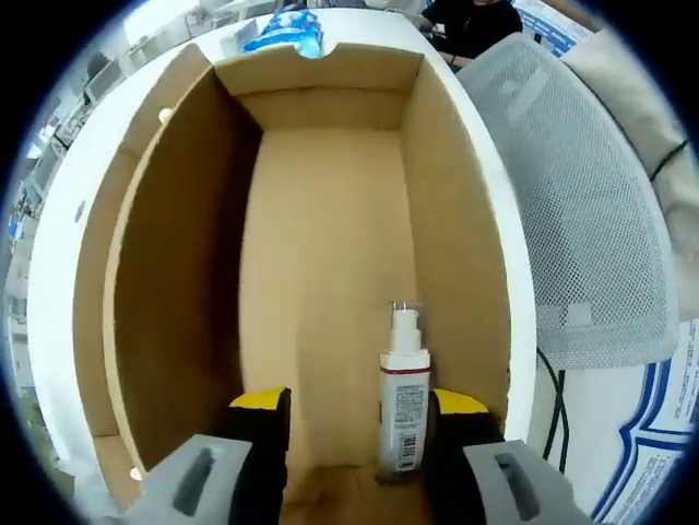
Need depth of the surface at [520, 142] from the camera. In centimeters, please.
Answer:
Approximately 20.7 cm.
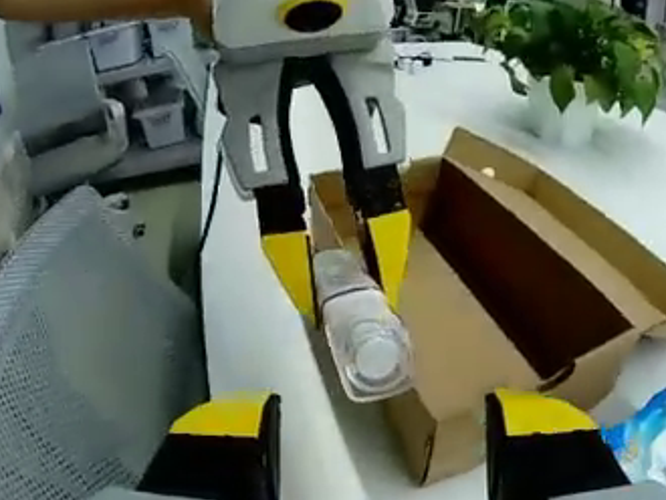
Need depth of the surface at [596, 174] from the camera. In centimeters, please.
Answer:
Approximately 58.1 cm.
